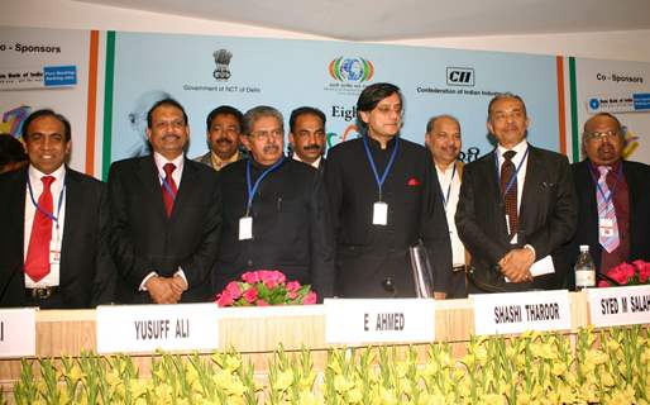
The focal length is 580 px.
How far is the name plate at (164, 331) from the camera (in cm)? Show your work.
Opposite edges: (96, 330), (218, 327)
Real size ≈ 33.1 cm
Apparent size = sqrt((218 - 96)^2 + (330 - 327)^2) = 122 px
Depth = focal length * real size / apparent size = 580 * 33.1 / 122 = 157.4 cm
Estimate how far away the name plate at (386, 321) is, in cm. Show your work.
Opposite edges: (324, 322), (434, 321)
Real size ≈ 31.4 cm
Apparent size = sqrt((434 - 324)^2 + (322 - 321)^2) = 110 px
Depth = focal length * real size / apparent size = 580 * 31.4 / 110 = 165.6 cm
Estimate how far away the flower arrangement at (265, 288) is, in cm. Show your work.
Opposite edges: (216, 295), (316, 293)
Real size ≈ 33.9 cm
Apparent size = sqrt((316 - 216)^2 + (295 - 293)^2) = 100 px
Depth = focal length * real size / apparent size = 580 * 33.9 / 100 = 196.6 cm
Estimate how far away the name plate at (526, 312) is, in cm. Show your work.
Opposite edges: (474, 315), (570, 309)
Real size ≈ 29.6 cm
Apparent size = sqrt((570 - 474)^2 + (315 - 309)^2) = 96 px
Depth = focal length * real size / apparent size = 580 * 29.6 / 96 = 178.8 cm
